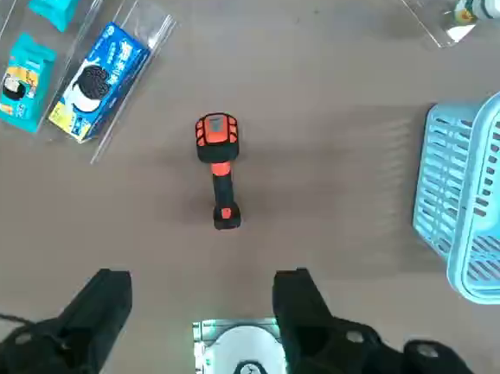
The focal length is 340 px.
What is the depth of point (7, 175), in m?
0.62
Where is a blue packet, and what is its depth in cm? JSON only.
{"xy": [99, 80], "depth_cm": 49.6}
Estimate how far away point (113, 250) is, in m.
0.67
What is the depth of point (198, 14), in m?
0.55
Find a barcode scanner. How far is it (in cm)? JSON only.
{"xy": [219, 167], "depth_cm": 54.5}
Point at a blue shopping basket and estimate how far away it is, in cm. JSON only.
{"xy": [461, 201], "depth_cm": 47.3}
